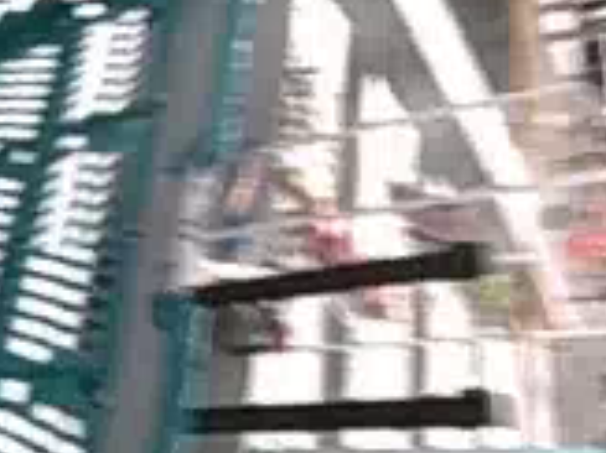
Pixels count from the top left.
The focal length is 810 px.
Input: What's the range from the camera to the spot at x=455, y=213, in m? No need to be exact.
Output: 2.09 m
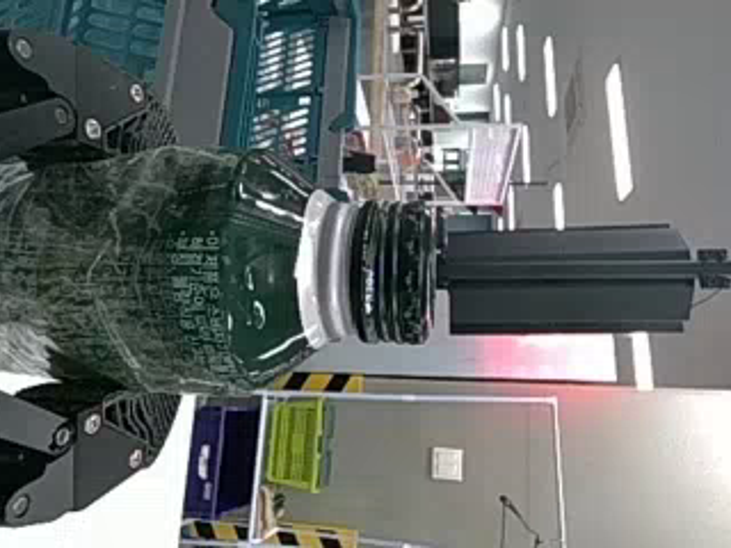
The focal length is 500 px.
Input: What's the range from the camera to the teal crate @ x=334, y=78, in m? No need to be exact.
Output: 0.62 m
